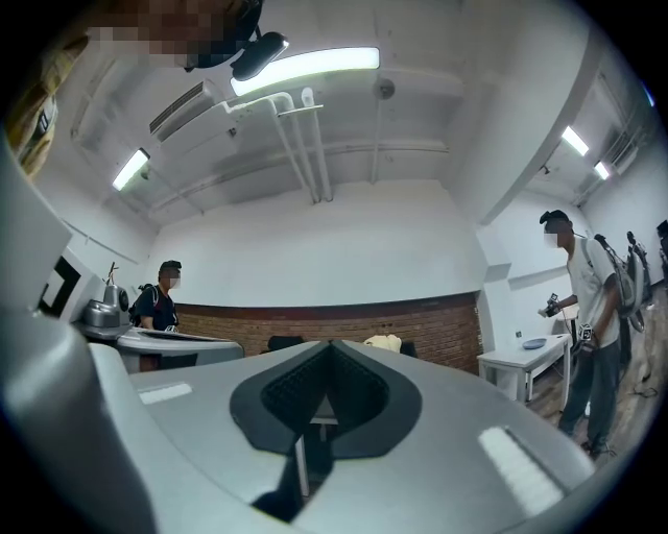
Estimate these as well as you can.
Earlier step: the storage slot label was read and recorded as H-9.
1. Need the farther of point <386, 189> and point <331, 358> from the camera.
point <386, 189>
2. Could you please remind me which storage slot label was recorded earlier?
The storage slot label recorded earlier was H-9.
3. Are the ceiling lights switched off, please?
No, the ceiling lights are on.
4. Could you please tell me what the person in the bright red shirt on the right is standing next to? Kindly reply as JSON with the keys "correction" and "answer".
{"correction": "The person on the right is wearing a light-coloured shirt, not a bright red one.", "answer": "a white table"}
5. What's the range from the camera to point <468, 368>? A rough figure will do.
1.2 meters
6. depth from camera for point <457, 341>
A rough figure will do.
1.4 meters
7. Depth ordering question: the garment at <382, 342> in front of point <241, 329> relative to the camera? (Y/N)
Y
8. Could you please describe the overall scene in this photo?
This is a wide fisheye view of an indoor room with white walls, a strip of brickwork along the lower back wall, and bright ceiling lights. A large smooth grey surface with a dark angular opening fills the foreground. One person is on the left near some equipment, and another stands on the right beside a white table.
